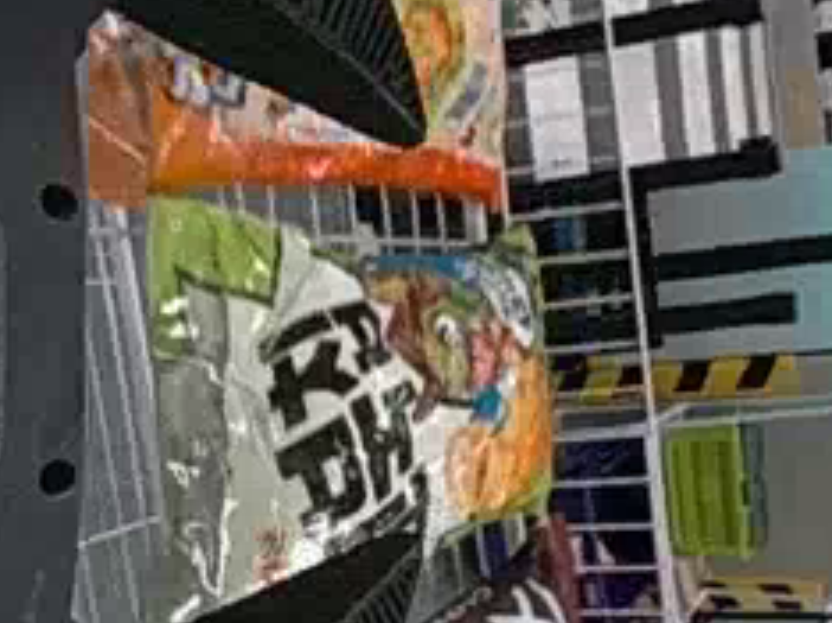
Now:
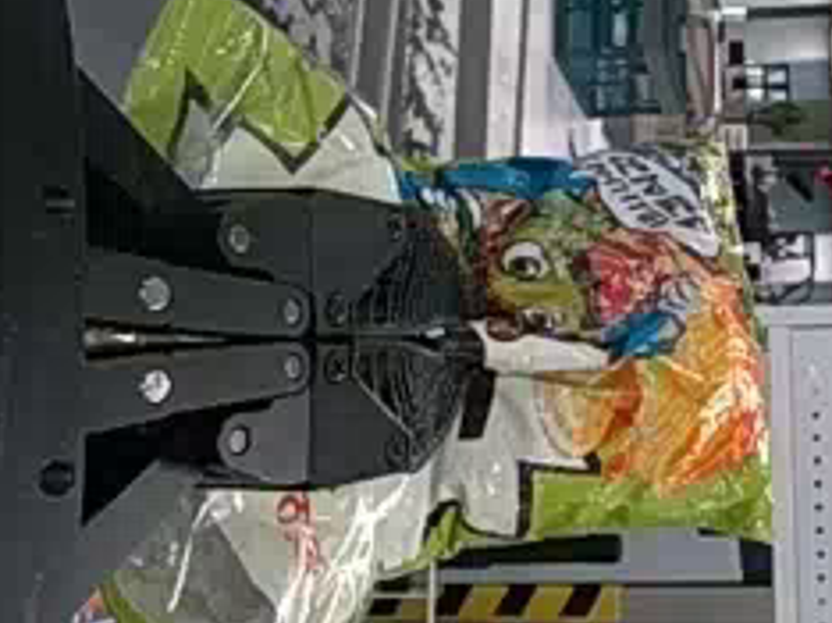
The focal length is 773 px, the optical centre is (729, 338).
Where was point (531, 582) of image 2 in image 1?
[706, 358]
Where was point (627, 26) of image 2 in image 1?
out of view
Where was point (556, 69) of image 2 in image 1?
out of view
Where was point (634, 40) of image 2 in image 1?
out of view
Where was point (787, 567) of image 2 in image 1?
out of view
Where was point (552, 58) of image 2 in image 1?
out of view
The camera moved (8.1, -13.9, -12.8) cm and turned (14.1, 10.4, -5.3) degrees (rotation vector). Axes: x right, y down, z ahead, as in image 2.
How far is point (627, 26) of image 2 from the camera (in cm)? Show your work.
Match in image 1: out of view, so can't triangulate
Estimated depth ~ 172.7 cm
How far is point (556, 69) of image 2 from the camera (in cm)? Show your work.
Match in image 1: out of view, so can't triangulate
Estimated depth ~ 173.9 cm
